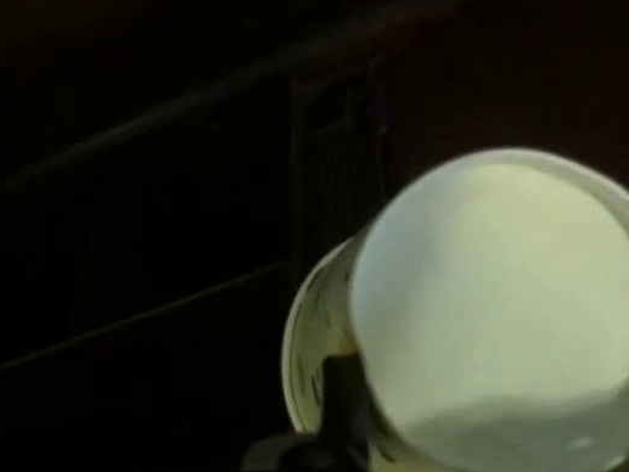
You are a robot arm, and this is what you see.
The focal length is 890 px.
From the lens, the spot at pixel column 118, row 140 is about 49.9 centimetres away.
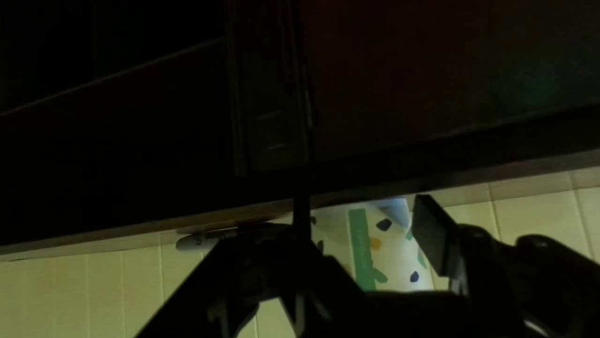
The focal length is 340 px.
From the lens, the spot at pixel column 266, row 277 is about 11.7 centimetres away.
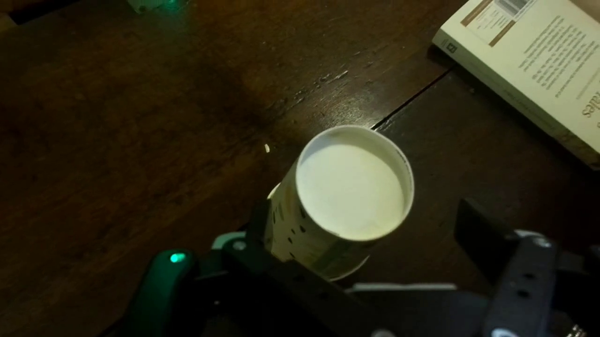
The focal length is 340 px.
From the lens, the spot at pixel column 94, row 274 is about 24.4 centimetres away.
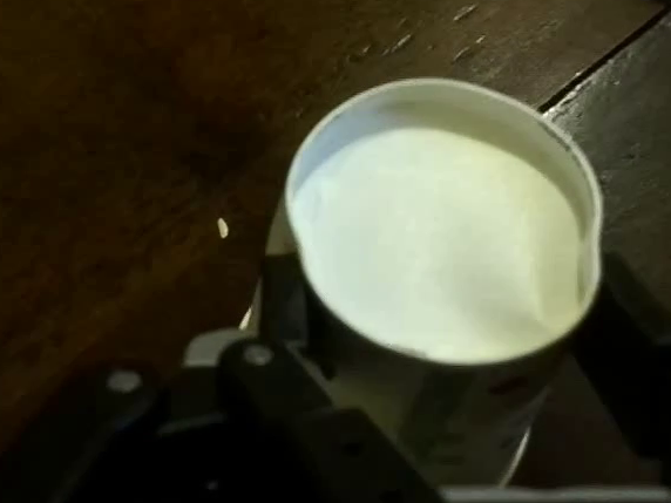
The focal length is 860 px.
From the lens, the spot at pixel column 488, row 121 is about 16.6 centimetres away.
